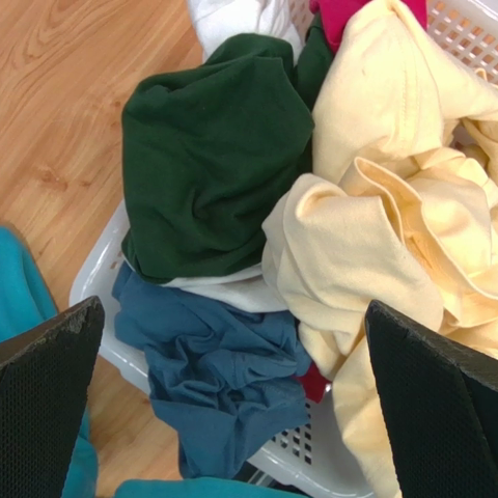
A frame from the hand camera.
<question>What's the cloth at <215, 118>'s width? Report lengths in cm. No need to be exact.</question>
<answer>10 centimeters</answer>
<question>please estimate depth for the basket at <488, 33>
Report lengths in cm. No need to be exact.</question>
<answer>31 centimeters</answer>
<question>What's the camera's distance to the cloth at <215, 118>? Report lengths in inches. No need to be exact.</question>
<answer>10 inches</answer>
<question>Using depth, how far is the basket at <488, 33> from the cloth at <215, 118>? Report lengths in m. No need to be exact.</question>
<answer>0.21 meters</answer>
